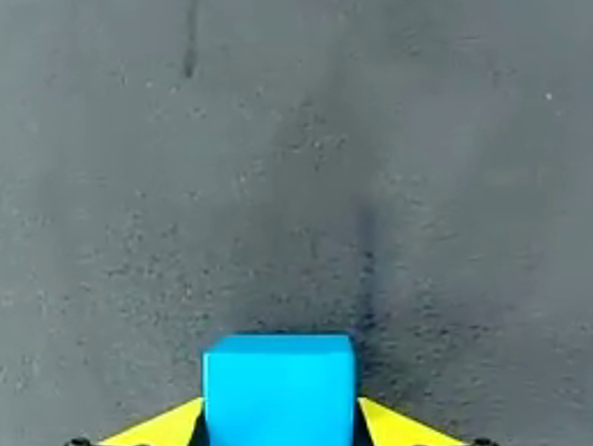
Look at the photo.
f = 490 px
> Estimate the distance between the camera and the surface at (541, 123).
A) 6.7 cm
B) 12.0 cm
B
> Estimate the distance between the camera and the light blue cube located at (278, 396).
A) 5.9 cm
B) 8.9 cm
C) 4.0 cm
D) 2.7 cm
B
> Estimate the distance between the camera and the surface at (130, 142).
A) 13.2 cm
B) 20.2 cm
A
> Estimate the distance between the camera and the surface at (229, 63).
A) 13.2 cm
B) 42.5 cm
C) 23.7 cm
A
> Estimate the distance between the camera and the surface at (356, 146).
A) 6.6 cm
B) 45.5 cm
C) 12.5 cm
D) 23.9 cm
C
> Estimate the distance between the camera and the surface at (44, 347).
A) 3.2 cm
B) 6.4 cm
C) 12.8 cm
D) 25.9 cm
C
